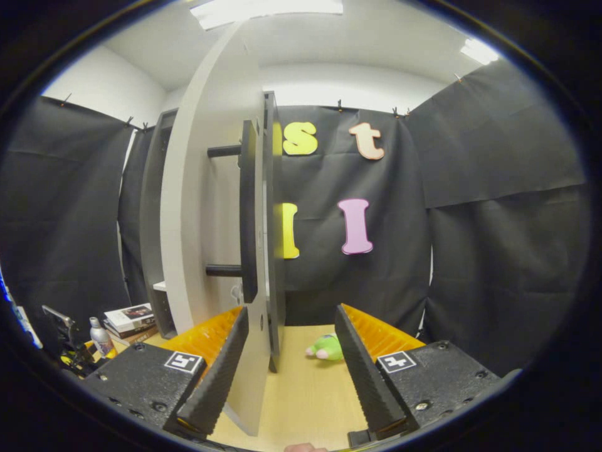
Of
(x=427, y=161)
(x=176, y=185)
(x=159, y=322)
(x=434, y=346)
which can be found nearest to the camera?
(x=434, y=346)

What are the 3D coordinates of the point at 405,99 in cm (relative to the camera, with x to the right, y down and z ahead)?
(74.2, -99.8, 99.7)

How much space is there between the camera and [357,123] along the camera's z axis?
98.6 centimetres

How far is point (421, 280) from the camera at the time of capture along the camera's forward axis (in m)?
0.913

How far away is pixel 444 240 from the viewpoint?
81.5cm

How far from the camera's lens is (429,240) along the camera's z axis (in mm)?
913

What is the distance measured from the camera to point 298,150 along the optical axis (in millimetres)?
982

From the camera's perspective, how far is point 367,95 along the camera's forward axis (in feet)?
3.340

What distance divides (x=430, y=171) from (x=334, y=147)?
0.531 meters

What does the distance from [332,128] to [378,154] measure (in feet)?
0.997

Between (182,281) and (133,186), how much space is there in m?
1.166

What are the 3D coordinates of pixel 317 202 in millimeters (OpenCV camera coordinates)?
(82, -130, 975)

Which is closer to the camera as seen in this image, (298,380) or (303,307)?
(298,380)

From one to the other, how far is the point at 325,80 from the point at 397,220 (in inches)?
45.80

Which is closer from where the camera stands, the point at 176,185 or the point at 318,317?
the point at 176,185

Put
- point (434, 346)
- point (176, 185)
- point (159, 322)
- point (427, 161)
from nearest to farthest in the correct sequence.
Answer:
point (434, 346), point (176, 185), point (159, 322), point (427, 161)

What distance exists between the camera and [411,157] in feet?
3.081

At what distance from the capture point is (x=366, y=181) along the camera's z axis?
966mm

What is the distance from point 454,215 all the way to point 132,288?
5.609 ft

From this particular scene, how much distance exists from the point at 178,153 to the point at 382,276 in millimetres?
1026

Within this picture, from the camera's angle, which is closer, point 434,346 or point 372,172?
point 434,346

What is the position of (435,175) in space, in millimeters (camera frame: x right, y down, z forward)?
(682, -291, 825)

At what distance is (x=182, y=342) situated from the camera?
7.8cm
